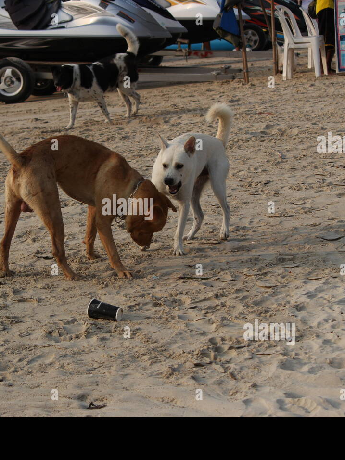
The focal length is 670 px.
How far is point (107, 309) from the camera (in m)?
4.559
